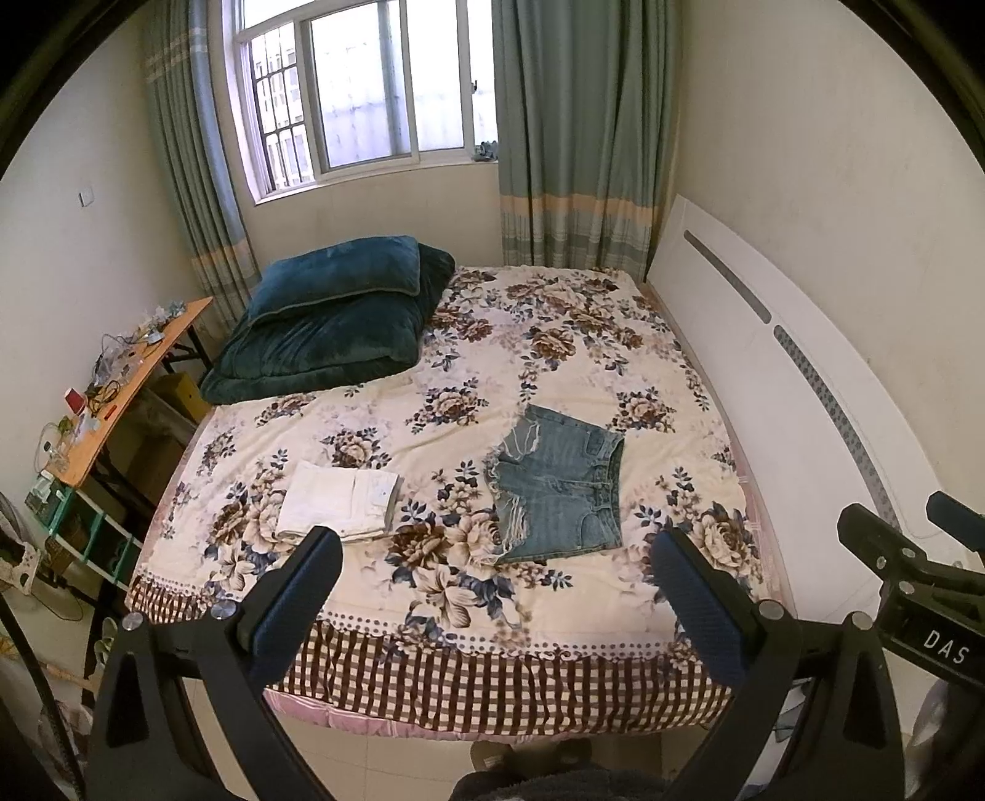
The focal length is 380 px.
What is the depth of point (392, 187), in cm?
155.9
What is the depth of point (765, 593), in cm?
64.5
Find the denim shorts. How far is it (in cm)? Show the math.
Pixel: (552, 477)
Endpoints: (490, 486), (618, 474)
Size in the image = √((618 - 490)² + (486 - 474)²) = 129 px
Physical size ≈ 31.7 cm
Distance = focal length × physical size / size in the image = 380 × 31.7 / 129 = 93.4 cm
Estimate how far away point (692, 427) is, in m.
0.996
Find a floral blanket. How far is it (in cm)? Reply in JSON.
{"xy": [429, 635], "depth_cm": 64.7}
